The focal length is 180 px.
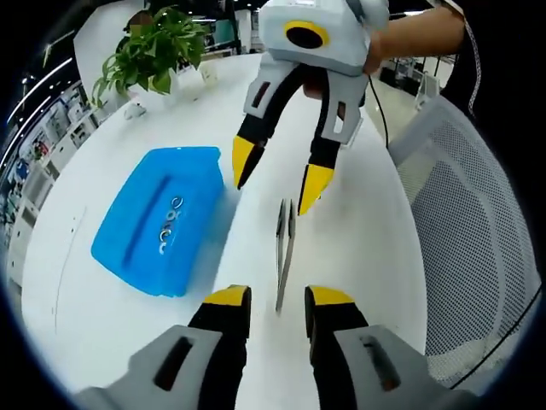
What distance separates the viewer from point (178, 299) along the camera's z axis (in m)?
0.143

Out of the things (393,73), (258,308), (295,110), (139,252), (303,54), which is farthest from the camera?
(393,73)

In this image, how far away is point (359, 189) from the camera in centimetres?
22.1

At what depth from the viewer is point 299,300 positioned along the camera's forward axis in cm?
14.7

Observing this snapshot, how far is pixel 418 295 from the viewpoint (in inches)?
5.28

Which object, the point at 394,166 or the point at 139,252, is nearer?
the point at 139,252

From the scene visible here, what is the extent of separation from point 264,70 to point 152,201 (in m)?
0.216

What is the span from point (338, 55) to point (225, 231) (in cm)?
19.1

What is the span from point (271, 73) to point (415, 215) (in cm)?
28.5

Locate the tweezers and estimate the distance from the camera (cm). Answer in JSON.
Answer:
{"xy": [287, 250], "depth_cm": 17.6}

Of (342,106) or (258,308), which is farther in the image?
(258,308)

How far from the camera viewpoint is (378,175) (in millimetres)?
236

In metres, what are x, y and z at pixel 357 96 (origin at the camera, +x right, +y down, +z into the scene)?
(0.063, -0.084, 0.110)

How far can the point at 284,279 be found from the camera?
15.9cm

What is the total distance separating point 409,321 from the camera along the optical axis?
0.392 ft

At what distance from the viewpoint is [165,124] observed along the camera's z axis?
1.177ft

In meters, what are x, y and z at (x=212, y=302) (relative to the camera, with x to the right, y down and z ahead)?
(-0.033, 0.050, 0.078)

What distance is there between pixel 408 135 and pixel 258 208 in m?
0.288
